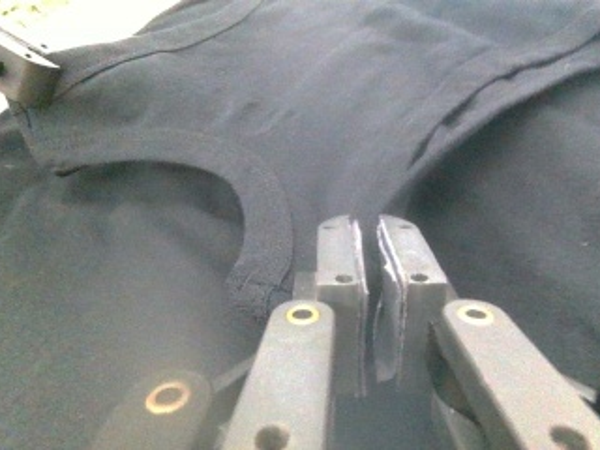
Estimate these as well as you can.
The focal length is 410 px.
How far does the camera sit from the spot at x=177, y=210, in cm? Answer in JSON. Answer: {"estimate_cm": 19.7}
How far do you reckon the shirt @ x=540, y=188 is from the spot at x=509, y=420, in cm? Answer in JSON. Answer: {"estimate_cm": 14.5}
How far is the shirt @ x=540, y=188 from where the picture was taken, in cm? Answer in JSON. Answer: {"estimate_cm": 16.4}
How far does the spot at x=509, y=420 lie from the point of view of this shot, in cm? Answer in JSON. Answer: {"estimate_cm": 4.7}
